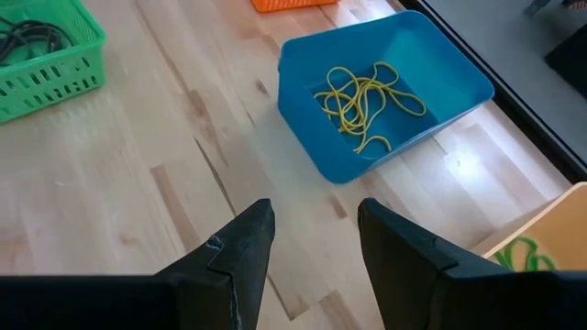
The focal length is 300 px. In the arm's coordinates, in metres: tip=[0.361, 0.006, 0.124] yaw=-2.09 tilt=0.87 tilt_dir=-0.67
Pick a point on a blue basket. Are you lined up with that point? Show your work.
Blue basket: pixel (367, 95)
Spot straight below the gripper: (274, 270)
Gap right in the image ≈ 0.098 m
Gap up in the image ≈ 0.189 m
Image right, in the arm's axes = (cos(yaw), sin(yaw)) = (cos(-2.09), sin(-2.09)) = (-0.496, -0.868)
Image up, in the arm's axes = (-sin(yaw), cos(yaw)) = (0.868, -0.496)
Move = gap right × image right + gap up × image up = 0.098 × (-0.496, -0.868) + 0.189 × (0.868, -0.496) = (0.115, -0.179) m
Goal = tip + move = (0.361, 0.006) + (0.115, -0.179) = (0.476, -0.173) m
Length of the move = √(0.115² + (-0.179)²) = 0.213 m
Lined up (within 0.02 m)? 0.213 ≥ 0.02, so no
